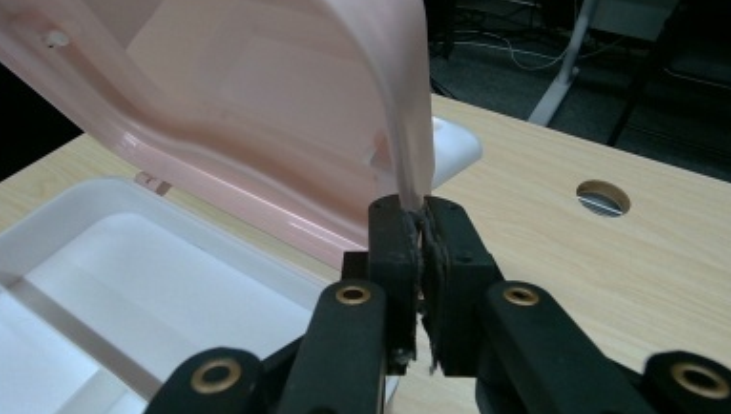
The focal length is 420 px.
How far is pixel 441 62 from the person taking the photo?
5.977ft

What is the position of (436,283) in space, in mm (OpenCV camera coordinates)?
(14, 15, 81)

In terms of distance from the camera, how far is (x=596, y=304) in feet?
1.062

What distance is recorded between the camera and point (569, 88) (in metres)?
1.642

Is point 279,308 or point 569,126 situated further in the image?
point 569,126

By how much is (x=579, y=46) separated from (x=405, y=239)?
1720mm

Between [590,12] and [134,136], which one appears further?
[590,12]

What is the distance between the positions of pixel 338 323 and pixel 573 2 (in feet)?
6.954

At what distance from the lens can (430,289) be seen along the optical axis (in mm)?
85

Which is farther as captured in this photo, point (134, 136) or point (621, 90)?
point (621, 90)

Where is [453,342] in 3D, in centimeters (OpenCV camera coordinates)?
(1.7, 2.6, 7.9)

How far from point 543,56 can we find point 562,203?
166.2cm

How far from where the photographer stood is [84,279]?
0.233 m

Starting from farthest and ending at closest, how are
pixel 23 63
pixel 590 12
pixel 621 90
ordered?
pixel 621 90, pixel 590 12, pixel 23 63

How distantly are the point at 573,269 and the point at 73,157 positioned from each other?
52.5 centimetres

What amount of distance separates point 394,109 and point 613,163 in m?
0.433

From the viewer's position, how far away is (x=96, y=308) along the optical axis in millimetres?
221

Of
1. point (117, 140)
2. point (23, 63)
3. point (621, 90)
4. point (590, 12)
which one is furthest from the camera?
point (621, 90)

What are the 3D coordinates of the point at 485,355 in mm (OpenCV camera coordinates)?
(22, 27, 74)

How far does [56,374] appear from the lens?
19.8cm

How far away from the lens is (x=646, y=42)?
1705 mm

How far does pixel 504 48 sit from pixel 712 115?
852mm

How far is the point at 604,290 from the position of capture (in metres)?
0.331
